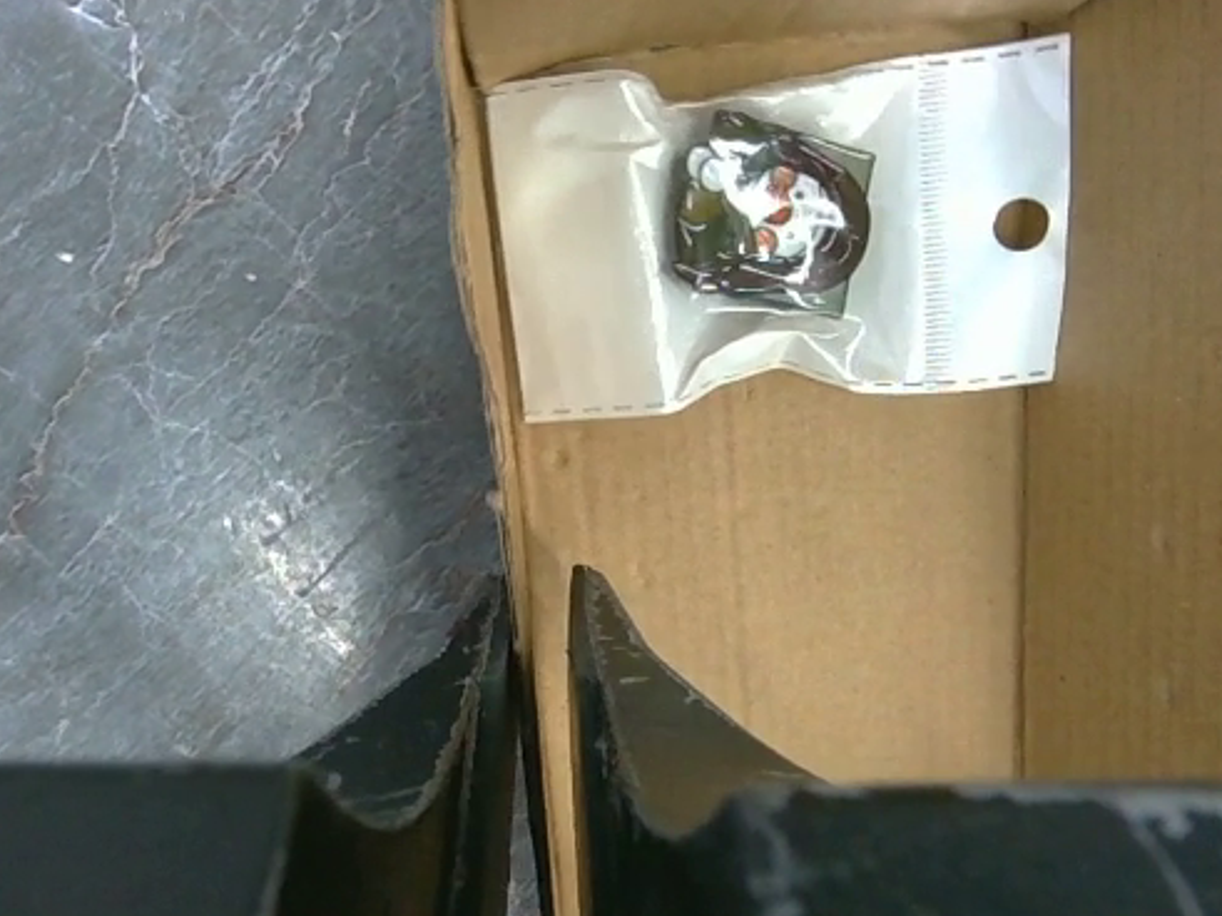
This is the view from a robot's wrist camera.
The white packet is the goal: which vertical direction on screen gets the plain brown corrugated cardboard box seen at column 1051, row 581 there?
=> up
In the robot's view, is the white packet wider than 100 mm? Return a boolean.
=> false
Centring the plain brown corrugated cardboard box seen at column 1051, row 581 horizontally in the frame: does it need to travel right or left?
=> left
